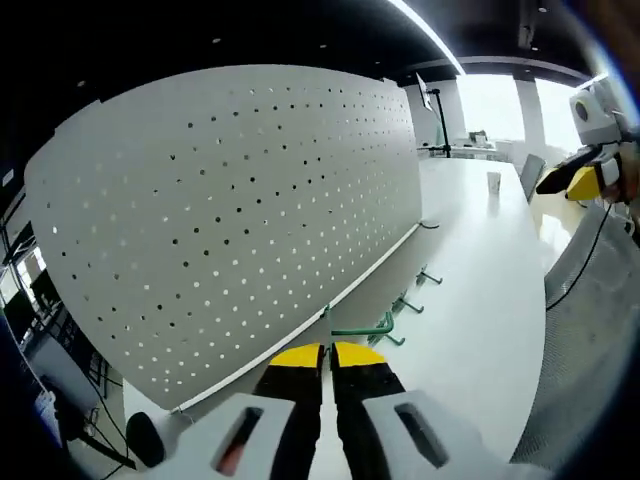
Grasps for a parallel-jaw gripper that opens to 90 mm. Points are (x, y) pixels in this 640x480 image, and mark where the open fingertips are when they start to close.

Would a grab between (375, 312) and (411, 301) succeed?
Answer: No

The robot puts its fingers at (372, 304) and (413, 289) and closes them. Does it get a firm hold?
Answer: No

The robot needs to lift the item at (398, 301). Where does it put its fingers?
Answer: [[377, 313], [419, 296]]

